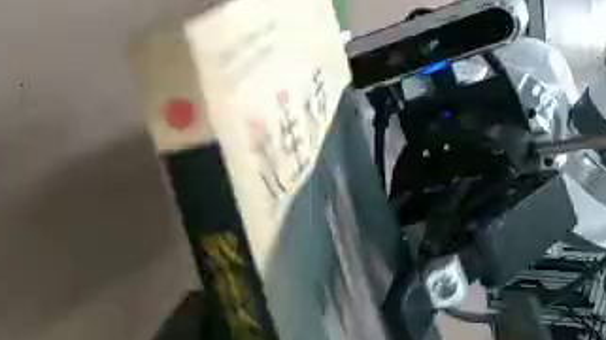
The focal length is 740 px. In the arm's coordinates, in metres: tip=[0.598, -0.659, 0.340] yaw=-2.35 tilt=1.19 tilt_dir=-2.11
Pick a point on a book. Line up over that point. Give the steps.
Book: at (308, 246)
Going straight down, the gripper lands at: (329, 318)
Error right in the picture ≈ -0.004 m
Error up in the picture ≈ 0.016 m
Picture right, in the arm's axes = (cos(yaw), sin(yaw)) = (cos(-2.35), sin(-2.35)) = (-0.703, -0.711)
Picture up, in the arm's axes = (-sin(yaw), cos(yaw)) = (0.711, -0.703)
Move = error right × picture right + error up × picture up = -0.004 × (-0.703, -0.711) + 0.016 × (0.711, -0.703) = (0.014, -0.008) m
Goal = tip + move = (0.598, -0.659) + (0.014, -0.008) = (0.612, -0.667) m
Length of the move = √(0.014² + (-0.008)²) = 0.016 m
Lined up to begin with (within 0.02 m)? 0.016 < 0.02, so yes
